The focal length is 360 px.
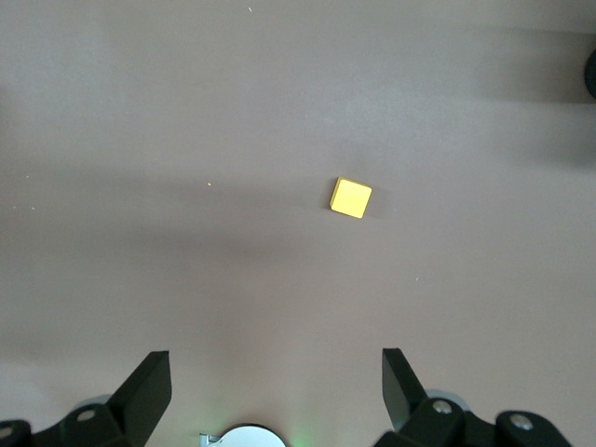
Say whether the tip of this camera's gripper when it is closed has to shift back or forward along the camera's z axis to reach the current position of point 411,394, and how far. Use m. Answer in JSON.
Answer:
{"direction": "back", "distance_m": 0.048}

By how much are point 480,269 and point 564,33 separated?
1.244 ft

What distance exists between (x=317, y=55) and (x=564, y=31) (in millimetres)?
367

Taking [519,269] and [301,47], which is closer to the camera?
[301,47]

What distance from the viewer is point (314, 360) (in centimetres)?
66.7

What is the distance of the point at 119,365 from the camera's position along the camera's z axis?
2.253ft

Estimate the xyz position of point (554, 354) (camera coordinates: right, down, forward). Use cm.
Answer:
(46.0, 23.4, 64.6)

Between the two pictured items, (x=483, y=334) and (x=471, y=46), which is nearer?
(x=471, y=46)

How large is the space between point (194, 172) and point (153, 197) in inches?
3.33

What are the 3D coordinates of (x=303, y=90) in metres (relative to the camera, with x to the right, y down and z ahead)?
(0.005, -0.210, 0.563)

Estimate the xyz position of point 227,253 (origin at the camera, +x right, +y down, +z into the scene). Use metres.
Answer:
(-0.126, 0.050, 0.627)

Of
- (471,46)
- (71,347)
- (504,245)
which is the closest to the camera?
(471,46)

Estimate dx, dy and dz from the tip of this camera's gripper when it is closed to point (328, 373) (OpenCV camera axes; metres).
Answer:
(0.063, 0.219, 0.509)

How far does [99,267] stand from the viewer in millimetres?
642

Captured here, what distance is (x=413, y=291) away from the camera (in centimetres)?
63.0

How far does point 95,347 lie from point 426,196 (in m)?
0.666

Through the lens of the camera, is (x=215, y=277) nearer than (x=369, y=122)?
No

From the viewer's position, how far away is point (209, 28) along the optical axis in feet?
1.796

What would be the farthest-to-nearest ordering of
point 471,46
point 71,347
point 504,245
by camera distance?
point 71,347 > point 504,245 > point 471,46

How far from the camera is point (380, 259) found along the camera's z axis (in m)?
0.619

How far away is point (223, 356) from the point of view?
2.207ft

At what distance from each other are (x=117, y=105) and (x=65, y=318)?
404 mm

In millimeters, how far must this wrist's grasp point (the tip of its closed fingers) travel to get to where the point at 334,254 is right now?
462

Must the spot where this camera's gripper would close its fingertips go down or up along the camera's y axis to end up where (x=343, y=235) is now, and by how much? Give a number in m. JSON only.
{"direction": "up", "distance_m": 0.043}

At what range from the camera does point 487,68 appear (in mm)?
545

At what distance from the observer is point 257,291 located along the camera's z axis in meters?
0.640

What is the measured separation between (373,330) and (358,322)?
0.032 m
